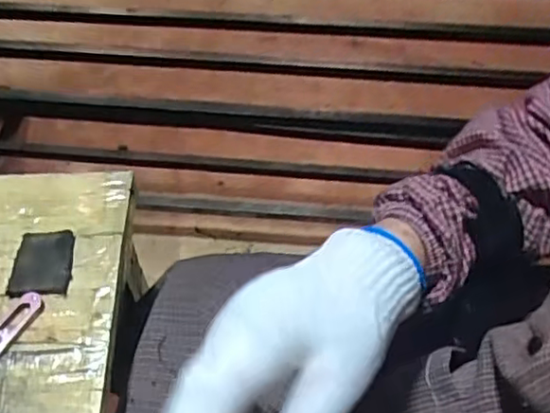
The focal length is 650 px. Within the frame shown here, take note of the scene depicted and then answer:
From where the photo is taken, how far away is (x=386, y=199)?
39.2cm

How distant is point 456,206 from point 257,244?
0.870 meters

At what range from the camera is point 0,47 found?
996mm

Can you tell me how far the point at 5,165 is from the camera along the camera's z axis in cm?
119.3

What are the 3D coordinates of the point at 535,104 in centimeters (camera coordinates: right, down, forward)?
(16.7, -6.5, 42.2)

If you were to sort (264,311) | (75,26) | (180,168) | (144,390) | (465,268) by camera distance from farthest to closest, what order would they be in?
(180,168)
(75,26)
(144,390)
(465,268)
(264,311)

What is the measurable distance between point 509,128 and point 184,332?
31.3 centimetres

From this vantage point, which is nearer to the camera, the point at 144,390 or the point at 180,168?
the point at 144,390

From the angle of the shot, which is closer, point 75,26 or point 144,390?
point 144,390

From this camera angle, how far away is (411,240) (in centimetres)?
36.0

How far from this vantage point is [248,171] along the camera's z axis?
46.98 inches

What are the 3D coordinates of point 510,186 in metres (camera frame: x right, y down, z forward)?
(0.139, -0.012, 0.388)

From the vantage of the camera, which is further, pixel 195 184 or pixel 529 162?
pixel 195 184

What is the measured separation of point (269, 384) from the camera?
0.310 metres

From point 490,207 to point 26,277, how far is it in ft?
1.210

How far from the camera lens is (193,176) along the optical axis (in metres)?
1.199

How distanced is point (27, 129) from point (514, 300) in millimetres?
1123

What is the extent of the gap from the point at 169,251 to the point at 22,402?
71.6 cm

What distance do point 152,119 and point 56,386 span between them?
797mm

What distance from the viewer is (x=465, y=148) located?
1.399 ft

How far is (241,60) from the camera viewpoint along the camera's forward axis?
1.022 metres

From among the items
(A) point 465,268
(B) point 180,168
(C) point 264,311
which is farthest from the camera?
(B) point 180,168

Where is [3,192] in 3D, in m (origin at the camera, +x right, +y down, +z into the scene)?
(-0.253, -0.013, 0.594)
